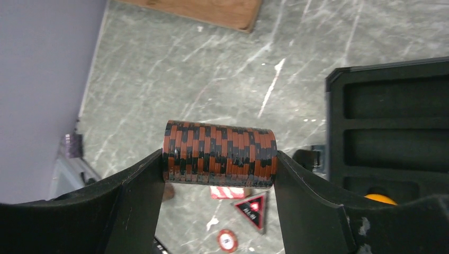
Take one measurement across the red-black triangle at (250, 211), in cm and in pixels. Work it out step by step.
Actual span ≈ 4.5 cm
Edge pixels: (238, 211), (265, 212)
Span in the image = √((265 − 238)² + (212 − 211)²) = 27 px
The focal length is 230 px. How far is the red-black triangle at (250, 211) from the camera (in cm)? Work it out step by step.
Distance = focal length × actual span / span in the image = 230 × 4.5 / 27 = 38.3 cm
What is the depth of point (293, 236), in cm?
9.5
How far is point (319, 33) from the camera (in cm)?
31.9
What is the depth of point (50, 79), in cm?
61.2
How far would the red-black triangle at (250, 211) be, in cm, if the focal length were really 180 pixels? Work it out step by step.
Distance = focal length × actual span / span in the image = 180 × 4.5 / 27 = 30.0 cm
